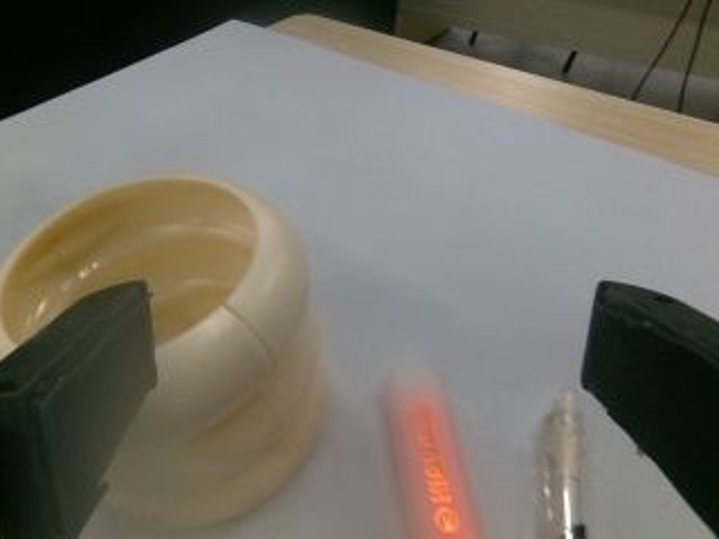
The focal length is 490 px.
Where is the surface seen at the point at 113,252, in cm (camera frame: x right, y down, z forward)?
(-9.7, -0.7, 18.5)

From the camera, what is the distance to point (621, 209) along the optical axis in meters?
0.289

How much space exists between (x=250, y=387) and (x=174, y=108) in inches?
13.88

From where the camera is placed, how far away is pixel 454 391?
216mm

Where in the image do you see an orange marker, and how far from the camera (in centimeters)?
[432, 457], 18.3 centimeters

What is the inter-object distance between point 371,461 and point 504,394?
0.064 metres

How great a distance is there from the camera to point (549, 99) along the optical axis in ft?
1.375

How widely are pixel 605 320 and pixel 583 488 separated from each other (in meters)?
0.124

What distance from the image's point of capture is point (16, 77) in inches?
24.22

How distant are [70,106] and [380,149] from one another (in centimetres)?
30.4

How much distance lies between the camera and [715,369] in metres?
0.069

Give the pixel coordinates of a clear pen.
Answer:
(562,466)

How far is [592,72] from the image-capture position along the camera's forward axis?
1788 mm

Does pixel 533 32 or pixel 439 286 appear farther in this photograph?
pixel 533 32

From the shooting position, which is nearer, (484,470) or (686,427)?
(686,427)

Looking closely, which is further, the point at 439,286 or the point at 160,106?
the point at 160,106

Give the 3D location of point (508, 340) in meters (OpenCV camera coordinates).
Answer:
(0.069, 0.033, 0.233)

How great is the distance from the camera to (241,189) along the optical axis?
164 mm

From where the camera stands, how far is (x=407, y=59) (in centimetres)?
48.6
